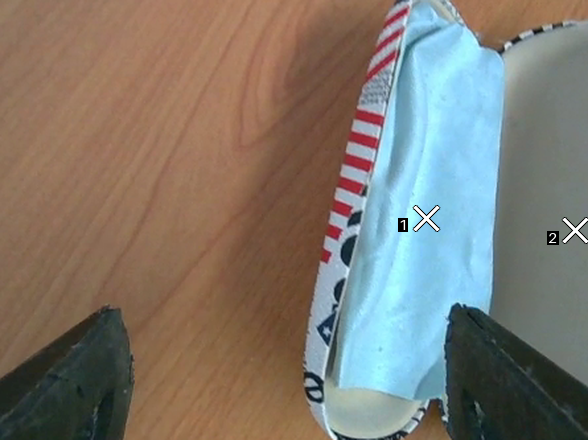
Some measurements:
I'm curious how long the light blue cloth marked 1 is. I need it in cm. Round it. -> 14 cm
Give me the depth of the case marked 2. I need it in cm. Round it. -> 17 cm
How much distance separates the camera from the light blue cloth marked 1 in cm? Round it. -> 19 cm
